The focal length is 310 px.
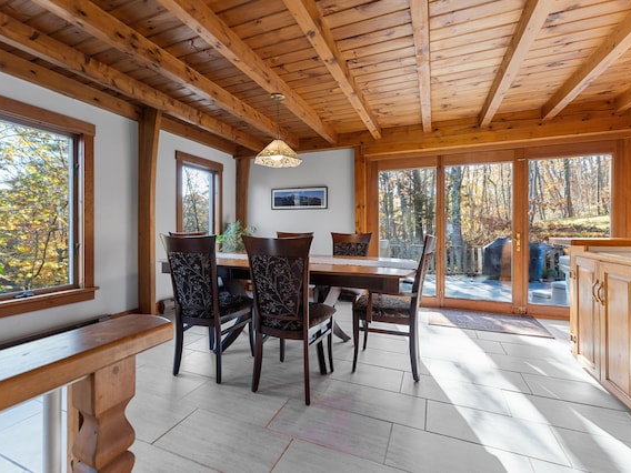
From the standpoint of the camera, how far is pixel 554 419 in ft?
5.70

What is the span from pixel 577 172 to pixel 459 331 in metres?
2.41

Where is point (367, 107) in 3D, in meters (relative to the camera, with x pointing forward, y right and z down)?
(3.51, 0.59, -1.47)

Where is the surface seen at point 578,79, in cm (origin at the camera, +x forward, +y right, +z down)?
(271, 230, -138)

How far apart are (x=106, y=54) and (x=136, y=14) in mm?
723

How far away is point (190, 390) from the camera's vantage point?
2.04 meters

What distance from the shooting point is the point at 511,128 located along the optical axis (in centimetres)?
373

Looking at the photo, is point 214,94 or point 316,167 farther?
point 316,167

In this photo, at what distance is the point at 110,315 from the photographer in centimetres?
329

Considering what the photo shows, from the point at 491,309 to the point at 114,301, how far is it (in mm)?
4494

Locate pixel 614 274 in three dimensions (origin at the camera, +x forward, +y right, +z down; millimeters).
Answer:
(1898, 1835, 234)

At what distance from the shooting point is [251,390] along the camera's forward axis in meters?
2.04

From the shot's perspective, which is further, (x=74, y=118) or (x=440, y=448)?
(x=74, y=118)

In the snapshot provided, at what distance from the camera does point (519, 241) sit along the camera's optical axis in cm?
387

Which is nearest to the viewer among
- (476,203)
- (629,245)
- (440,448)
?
(440,448)

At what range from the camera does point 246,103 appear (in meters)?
3.54

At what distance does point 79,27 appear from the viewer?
199 cm

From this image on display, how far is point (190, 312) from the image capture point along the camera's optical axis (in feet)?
7.48

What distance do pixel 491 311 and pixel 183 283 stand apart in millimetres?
3701

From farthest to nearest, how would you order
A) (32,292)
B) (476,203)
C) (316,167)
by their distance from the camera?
(316,167) > (476,203) > (32,292)

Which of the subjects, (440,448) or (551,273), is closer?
(440,448)

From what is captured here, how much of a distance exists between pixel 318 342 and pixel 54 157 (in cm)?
303

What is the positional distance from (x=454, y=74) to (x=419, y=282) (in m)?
1.98
